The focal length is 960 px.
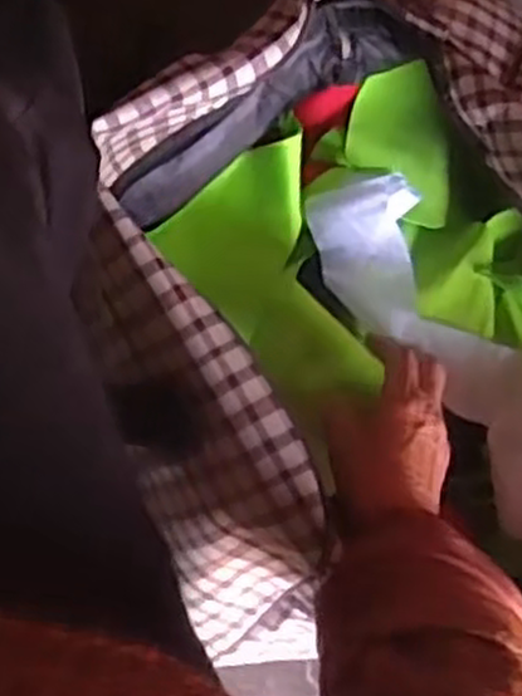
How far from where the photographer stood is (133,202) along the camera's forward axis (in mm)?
596

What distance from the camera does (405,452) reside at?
0.531 metres

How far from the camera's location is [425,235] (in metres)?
0.676

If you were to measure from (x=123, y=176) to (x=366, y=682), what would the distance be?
1.018ft

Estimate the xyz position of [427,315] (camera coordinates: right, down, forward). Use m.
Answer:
(0.113, -0.022, 0.653)

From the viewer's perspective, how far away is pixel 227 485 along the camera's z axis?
497 millimetres

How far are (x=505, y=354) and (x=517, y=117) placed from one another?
0.177 meters

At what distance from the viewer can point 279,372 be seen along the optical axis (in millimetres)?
662

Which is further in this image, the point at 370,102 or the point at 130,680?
the point at 370,102

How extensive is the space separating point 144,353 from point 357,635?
0.178 m

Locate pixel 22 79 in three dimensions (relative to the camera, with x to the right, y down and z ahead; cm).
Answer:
(-8.5, -9.6, 33.5)

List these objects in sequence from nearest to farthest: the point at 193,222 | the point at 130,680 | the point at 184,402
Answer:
the point at 130,680
the point at 184,402
the point at 193,222

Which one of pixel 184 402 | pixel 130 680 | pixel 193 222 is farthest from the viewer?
pixel 193 222

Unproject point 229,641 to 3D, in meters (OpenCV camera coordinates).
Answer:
(-0.019, 0.178, 0.598)

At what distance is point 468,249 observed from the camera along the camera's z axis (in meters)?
0.662

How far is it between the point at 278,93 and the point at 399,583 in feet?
1.033

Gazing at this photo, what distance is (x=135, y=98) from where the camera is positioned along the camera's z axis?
49.7cm

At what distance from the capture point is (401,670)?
43.9 cm

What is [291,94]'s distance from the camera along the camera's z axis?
62.0 centimetres

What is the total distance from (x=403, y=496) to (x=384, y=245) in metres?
0.198

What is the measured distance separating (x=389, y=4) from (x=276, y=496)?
11.71 inches

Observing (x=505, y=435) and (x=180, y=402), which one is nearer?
(x=180, y=402)

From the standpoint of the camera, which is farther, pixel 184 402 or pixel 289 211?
pixel 289 211
